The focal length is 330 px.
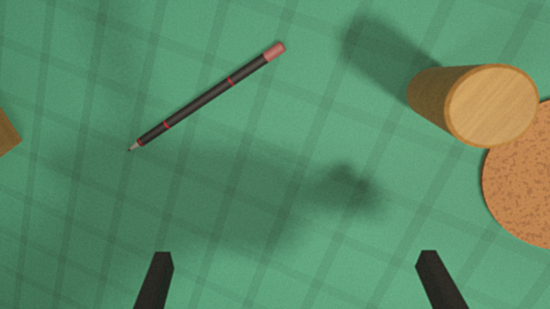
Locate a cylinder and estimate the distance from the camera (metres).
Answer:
[476, 102], 0.114 metres

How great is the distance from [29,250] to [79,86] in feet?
0.553

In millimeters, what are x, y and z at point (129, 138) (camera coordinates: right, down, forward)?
(-111, -12, 252)

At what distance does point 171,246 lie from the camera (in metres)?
0.267

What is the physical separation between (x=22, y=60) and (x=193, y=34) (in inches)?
5.74

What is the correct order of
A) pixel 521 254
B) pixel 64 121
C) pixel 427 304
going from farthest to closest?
1. pixel 64 121
2. pixel 427 304
3. pixel 521 254

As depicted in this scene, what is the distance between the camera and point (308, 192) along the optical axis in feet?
0.756

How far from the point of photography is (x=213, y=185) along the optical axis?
0.806ft

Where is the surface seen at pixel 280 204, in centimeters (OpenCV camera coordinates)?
(0.4, 3.6, 23.7)

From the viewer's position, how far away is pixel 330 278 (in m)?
0.243

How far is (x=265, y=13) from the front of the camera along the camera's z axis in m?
0.208

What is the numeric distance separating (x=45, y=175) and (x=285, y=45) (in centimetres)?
23.0

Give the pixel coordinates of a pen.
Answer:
(210, 94)

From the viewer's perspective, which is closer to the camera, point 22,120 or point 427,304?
point 427,304

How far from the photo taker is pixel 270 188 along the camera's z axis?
0.774 feet

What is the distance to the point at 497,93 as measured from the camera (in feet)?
0.368

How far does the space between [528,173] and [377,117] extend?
92 millimetres

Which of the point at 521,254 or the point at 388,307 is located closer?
the point at 521,254

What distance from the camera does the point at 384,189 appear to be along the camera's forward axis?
0.218 metres
